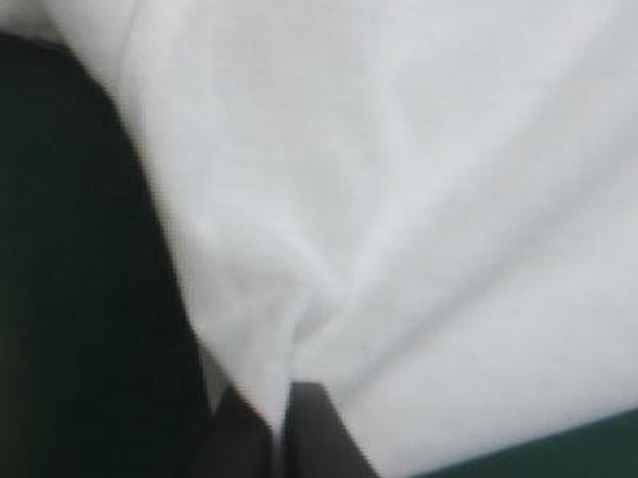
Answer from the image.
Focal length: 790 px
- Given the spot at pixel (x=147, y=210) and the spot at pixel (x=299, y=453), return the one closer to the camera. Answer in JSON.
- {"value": "spot at pixel (x=299, y=453)"}
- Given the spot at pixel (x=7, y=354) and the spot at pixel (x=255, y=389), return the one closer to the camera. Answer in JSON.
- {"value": "spot at pixel (x=255, y=389)"}
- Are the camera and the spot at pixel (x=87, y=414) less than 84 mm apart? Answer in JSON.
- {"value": false}
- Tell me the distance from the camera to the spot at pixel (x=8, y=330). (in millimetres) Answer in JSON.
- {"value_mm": 153}
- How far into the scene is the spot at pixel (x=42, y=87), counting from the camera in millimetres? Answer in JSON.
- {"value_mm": 149}
